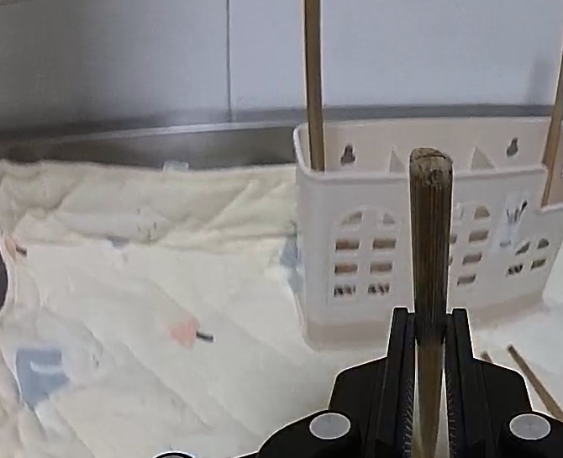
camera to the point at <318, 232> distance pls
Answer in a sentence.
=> The point at <318, 232> lies at roughly 29.8 centimeters from the camera.
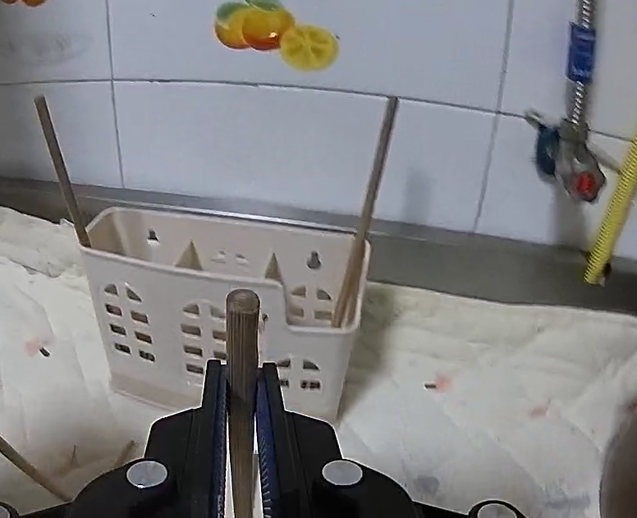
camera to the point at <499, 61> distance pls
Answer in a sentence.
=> The point at <499, 61> lies at roughly 35.3 centimeters from the camera.
